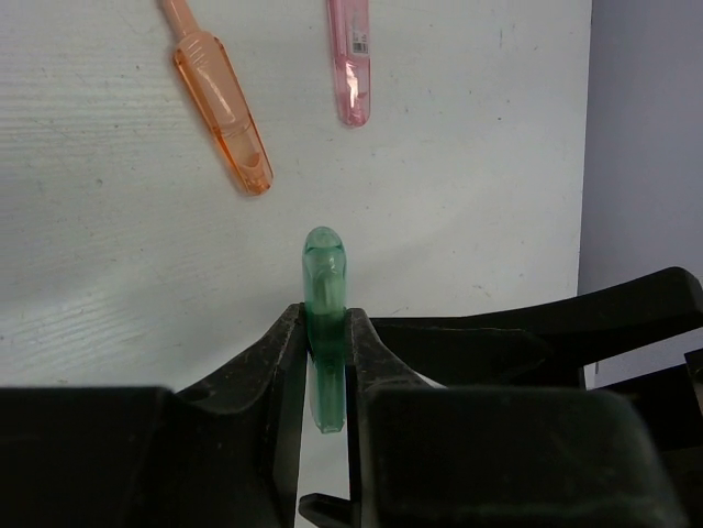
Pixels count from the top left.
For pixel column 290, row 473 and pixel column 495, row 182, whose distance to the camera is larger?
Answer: pixel column 495, row 182
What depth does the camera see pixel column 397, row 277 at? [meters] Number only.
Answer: 0.352
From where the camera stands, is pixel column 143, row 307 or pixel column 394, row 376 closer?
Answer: pixel column 394, row 376
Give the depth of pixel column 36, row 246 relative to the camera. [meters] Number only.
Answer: 0.195
